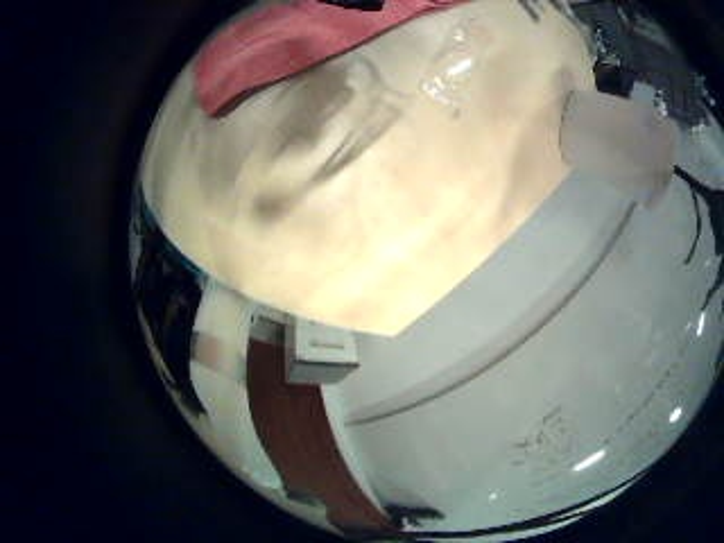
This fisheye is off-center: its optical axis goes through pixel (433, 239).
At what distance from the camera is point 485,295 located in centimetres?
74.1

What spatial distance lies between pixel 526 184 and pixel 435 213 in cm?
17.8

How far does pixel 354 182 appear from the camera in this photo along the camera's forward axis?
15.1cm

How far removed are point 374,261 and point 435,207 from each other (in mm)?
107

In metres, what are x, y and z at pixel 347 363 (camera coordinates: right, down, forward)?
(-0.510, 0.725, 0.781)

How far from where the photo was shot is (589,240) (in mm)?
573

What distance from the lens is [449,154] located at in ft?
0.59

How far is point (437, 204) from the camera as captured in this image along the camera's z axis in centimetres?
21.1

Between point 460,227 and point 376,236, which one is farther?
point 460,227

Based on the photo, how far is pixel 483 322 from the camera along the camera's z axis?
2.268 ft

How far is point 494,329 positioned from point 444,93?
782 millimetres

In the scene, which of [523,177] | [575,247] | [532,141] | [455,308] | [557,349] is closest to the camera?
[532,141]

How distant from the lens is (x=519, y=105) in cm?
17.2

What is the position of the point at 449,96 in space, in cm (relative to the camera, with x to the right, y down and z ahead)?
(1.5, -14.5, 13.9)

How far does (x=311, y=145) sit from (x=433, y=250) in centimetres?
20.0

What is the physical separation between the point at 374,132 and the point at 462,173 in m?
0.11

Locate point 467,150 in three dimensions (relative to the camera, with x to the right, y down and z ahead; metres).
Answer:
(0.039, -0.105, 0.185)

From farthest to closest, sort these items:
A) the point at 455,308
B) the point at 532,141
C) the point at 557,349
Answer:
the point at 455,308 > the point at 557,349 > the point at 532,141

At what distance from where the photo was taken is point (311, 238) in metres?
0.16

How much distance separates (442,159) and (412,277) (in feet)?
0.59

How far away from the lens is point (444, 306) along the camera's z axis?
82.5cm

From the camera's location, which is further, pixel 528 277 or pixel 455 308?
pixel 455 308

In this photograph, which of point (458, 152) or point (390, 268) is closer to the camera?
point (458, 152)
